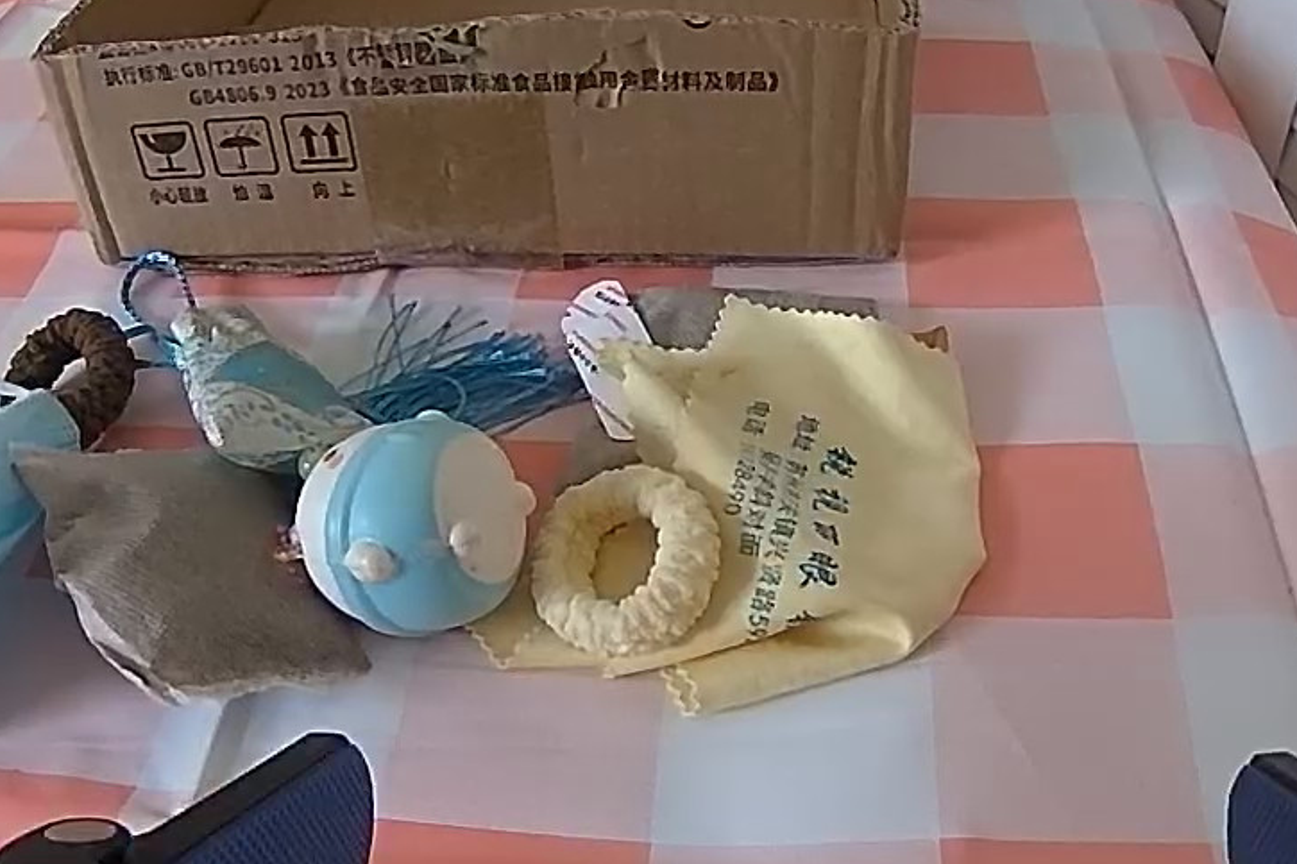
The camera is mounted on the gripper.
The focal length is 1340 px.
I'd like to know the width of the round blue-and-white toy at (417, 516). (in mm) 51mm
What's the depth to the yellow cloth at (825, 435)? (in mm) 323mm
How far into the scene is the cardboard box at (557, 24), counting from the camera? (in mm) 331mm
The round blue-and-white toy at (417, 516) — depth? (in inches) 10.2in
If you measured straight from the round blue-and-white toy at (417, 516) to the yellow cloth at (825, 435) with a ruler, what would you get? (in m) 0.105m
